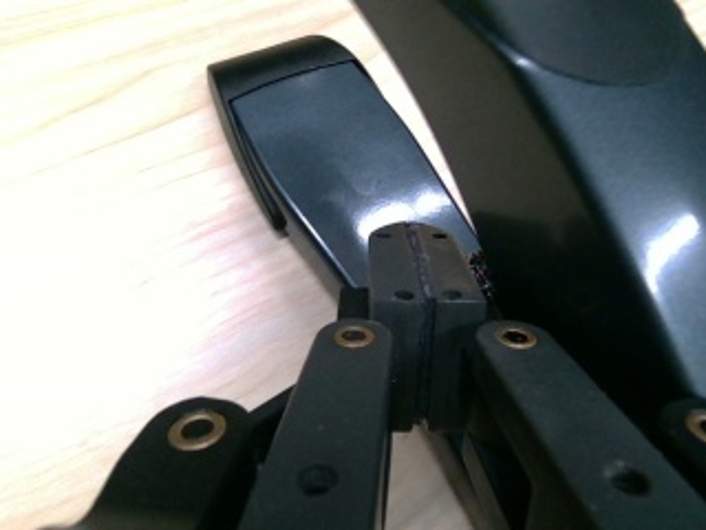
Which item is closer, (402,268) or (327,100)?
(402,268)

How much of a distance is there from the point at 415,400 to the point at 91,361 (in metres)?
0.087

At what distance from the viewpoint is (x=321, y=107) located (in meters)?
0.148

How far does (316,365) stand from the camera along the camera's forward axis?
69mm

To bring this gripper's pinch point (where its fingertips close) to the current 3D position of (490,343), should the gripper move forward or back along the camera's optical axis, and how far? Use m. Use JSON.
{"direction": "back", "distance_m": 0.037}

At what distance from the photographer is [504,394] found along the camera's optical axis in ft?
0.214

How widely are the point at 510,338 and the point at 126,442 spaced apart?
3.75 inches

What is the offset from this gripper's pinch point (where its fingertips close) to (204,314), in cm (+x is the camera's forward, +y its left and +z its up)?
(2.1, 5.5, -1.1)

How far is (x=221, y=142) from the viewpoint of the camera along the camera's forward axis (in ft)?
0.503

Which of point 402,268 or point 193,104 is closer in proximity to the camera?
point 402,268

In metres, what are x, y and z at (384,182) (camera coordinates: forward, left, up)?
(0.134, -0.009, 0.023)

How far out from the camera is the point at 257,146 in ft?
0.456

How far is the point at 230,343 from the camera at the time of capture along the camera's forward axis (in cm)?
13.0

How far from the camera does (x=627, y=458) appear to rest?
51mm

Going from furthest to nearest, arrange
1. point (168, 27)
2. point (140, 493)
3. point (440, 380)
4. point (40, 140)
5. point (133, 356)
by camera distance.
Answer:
point (168, 27), point (40, 140), point (133, 356), point (440, 380), point (140, 493)

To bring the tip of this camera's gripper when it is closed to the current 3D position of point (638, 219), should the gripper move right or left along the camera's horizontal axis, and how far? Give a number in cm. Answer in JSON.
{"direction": "right", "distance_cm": 2.9}

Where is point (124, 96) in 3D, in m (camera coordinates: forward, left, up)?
(0.156, 0.073, 0.054)

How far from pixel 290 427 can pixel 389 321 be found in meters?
0.030

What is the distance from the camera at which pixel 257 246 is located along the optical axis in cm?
14.1

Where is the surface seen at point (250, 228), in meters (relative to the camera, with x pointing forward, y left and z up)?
(0.143, 0.030, 0.011)

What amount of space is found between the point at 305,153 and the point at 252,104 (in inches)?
0.88

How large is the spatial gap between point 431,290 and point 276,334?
6.1 cm

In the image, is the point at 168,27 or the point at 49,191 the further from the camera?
the point at 168,27

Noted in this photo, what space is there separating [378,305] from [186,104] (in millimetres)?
112

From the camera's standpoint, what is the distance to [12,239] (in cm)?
13.4

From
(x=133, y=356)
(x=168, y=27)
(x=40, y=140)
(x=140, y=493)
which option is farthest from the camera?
(x=168, y=27)

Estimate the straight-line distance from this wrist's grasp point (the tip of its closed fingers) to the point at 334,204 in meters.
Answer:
0.036
